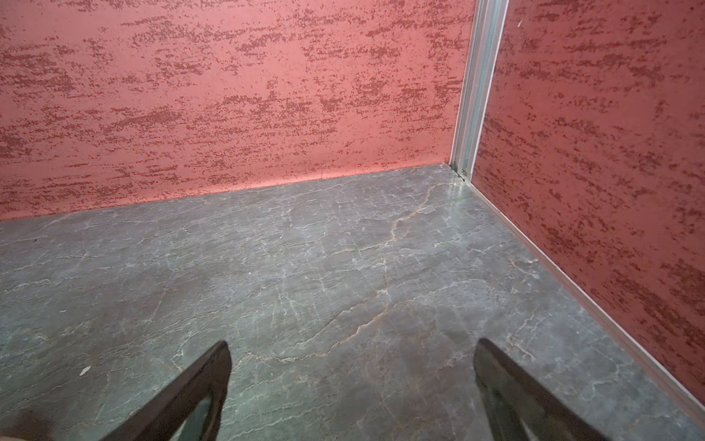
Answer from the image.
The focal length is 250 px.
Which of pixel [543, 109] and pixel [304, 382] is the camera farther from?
pixel [543, 109]
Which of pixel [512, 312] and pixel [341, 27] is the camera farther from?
pixel [341, 27]
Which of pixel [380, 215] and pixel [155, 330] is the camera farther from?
pixel [380, 215]
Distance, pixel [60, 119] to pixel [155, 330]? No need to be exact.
380 mm
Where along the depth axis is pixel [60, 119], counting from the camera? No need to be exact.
381 mm
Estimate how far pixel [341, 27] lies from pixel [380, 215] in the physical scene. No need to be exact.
264 mm
